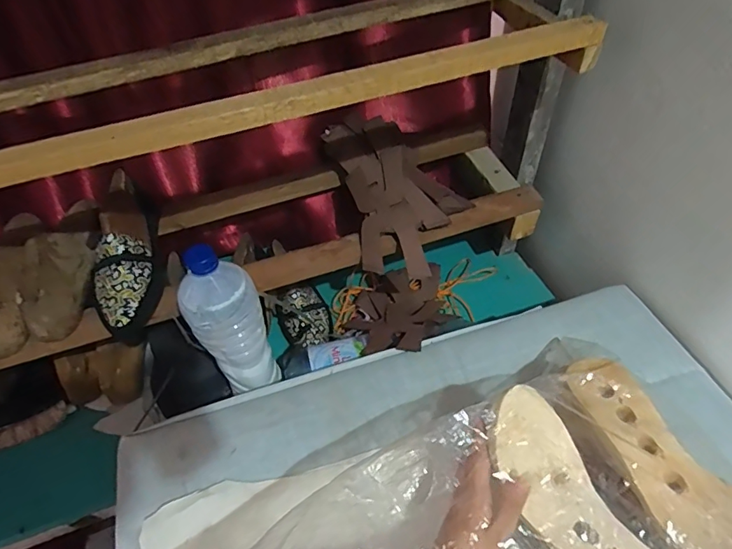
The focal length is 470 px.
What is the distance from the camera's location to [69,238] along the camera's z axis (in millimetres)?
610

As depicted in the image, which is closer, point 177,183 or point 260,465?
point 260,465

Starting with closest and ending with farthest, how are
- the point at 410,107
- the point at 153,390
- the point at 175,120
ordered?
1. the point at 175,120
2. the point at 153,390
3. the point at 410,107

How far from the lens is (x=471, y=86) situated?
30.07 inches

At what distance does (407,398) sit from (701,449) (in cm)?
32.1

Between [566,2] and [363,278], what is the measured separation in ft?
1.679

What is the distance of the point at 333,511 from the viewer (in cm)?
35.4

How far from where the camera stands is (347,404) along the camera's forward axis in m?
0.557

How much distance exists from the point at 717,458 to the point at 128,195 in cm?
76.6

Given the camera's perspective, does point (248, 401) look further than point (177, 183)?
No

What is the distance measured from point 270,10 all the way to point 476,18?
0.319 meters

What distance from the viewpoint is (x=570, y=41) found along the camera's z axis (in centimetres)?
50.2

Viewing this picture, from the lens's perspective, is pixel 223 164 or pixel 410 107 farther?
pixel 410 107

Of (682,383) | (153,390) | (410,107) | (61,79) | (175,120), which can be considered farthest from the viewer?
(410,107)

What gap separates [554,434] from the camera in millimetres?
420

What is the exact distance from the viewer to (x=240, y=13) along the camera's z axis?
632 millimetres

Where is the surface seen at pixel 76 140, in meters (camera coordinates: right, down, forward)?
(-0.248, -0.115, 0.406)

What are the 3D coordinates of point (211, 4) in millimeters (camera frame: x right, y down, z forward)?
(-206, -358, 629)

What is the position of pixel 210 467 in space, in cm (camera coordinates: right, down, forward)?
(-16.9, 20.9, 51.4)

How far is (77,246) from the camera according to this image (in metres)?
0.613

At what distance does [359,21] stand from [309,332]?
44.4 cm

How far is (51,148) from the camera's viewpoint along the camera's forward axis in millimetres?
406

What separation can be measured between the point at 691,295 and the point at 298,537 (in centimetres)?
54.4
